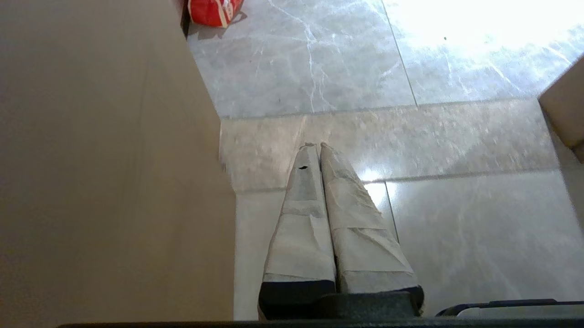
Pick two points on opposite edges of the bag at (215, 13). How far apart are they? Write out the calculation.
Real size ≈ 17.0 cm
Endpoints: (190, 13), (234, 13)
Size in the image = 234 − 190 = 44 px
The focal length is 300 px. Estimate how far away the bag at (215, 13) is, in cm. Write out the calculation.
Depth = focal length × real size / size in the image = 300 × 17.0 / 44 = 115.9 cm
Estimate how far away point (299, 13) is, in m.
1.17
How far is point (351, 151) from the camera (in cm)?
85.2
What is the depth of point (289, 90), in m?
0.97
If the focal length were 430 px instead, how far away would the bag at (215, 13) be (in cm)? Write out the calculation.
Depth = focal length × real size / size in the image = 430 × 17.0 / 44 = 166.1 cm
